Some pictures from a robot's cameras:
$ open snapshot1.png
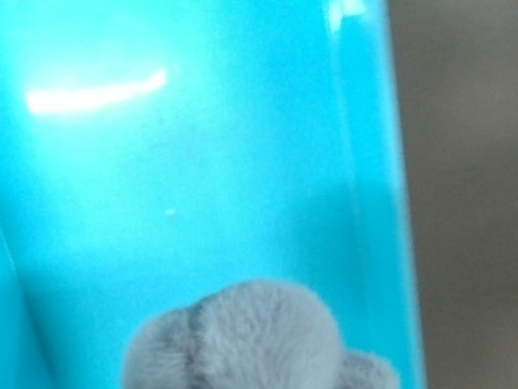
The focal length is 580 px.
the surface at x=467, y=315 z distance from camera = 0.364 m.
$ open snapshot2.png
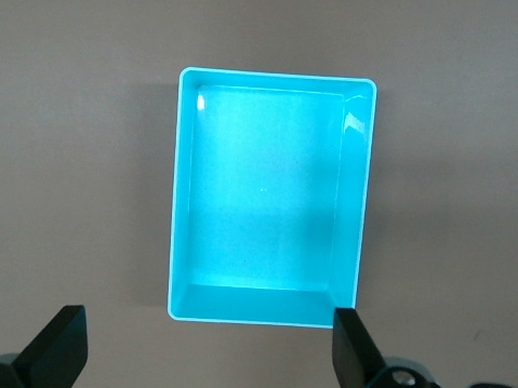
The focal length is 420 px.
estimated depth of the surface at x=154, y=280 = 0.638 m.
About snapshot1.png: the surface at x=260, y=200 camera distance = 0.352 m.
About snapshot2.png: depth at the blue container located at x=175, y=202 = 0.529 m.
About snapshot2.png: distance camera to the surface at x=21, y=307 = 0.628 m.
